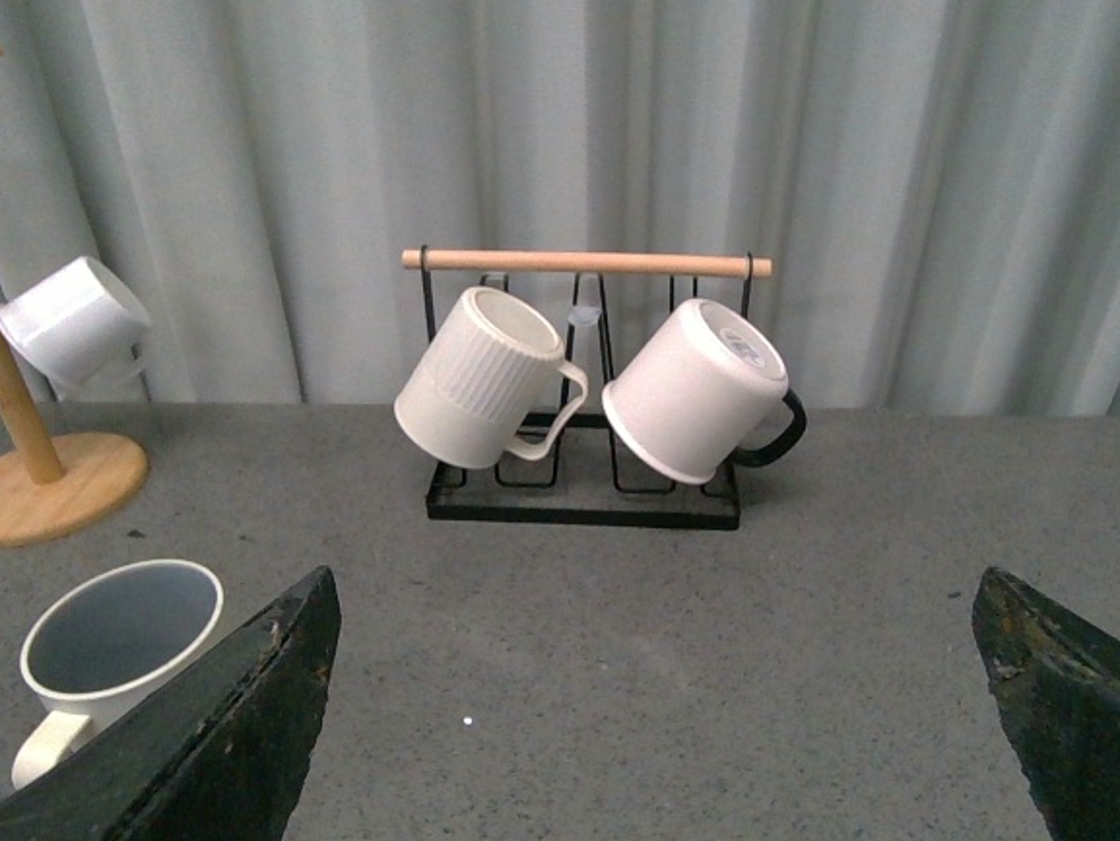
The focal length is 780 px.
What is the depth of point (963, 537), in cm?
54.5
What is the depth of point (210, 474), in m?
0.611
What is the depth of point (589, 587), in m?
0.501
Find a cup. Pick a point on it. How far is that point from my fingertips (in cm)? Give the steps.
Where the fingertips would meet: at (638, 587), depth ≈ 10.0 cm
Cup: at (462, 404), depth ≈ 48.8 cm
Forward = object depth − fingertip depth = 48.8 − 10.0 = 38.8 cm
Right of the fingertips ≈ -8.0 cm
Down from the fingertips ≈ -2.8 cm
Distance = √(forward² + right² + down²) = √(38.8² + (-8.0)² + (-2.8)²) = 39.7 cm
